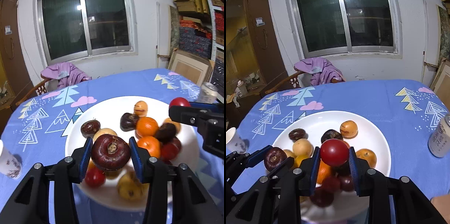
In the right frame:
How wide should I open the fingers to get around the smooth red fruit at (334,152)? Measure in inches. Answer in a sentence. The real width of the smooth red fruit at (334,152) is roughly 1.2 in.
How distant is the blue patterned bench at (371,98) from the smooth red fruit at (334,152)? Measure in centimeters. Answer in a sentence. The straight-line distance between the smooth red fruit at (334,152) and the blue patterned bench at (371,98) is 30.5 cm.
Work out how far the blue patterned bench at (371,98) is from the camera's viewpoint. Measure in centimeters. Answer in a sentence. The depth of the blue patterned bench at (371,98) is 36.7 cm.
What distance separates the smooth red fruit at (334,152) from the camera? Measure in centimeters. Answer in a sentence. The distance between the lens and the smooth red fruit at (334,152) is 10.9 cm.
